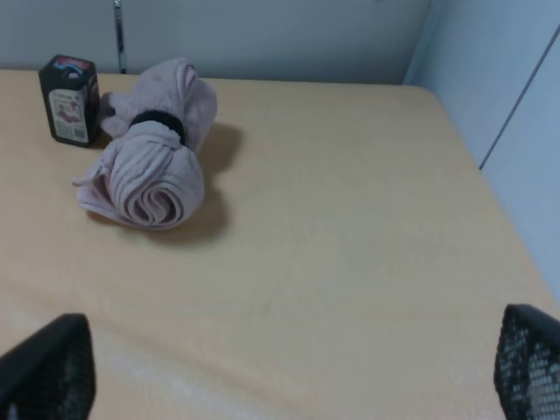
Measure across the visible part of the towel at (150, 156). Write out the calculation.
Actual size ≈ 17.3 cm
Opposite edges: (125, 224), (186, 60)
Size in the image = √((186 − 125)² + (224 − 60)²) = 175 px
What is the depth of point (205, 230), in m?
0.497
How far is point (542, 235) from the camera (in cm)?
52.1
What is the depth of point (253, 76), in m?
0.723
